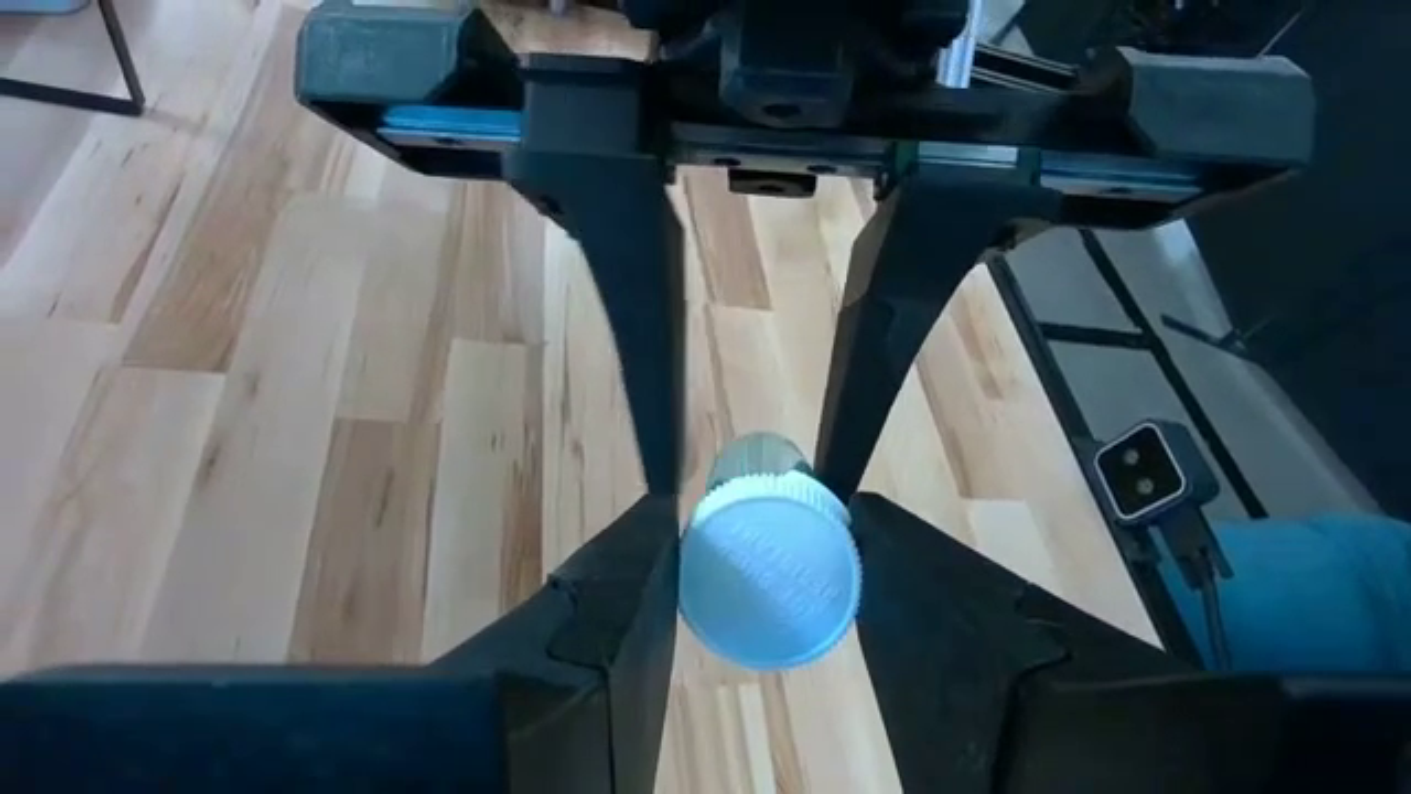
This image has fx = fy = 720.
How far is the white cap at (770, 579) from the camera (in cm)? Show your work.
Real size ~ 2.6 cm
Edges: (770, 475), (770, 669)
Size in the image = 669 - 475 = 194 px
Depth = focal length * real size / size in the image = 720 * 2.6 / 194 = 9.6 cm
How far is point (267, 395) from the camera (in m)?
0.30
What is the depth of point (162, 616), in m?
0.24
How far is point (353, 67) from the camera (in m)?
0.14
